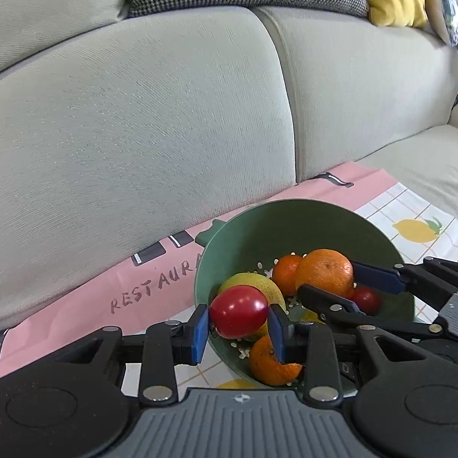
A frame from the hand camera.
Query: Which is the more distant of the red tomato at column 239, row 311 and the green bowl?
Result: green bowl
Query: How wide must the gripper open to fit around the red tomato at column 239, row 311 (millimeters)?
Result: 31
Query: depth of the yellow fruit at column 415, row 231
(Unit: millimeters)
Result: 359
